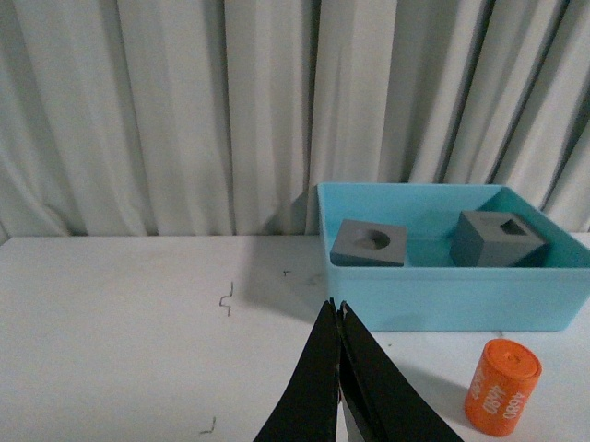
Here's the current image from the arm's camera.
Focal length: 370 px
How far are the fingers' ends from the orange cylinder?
293 millimeters
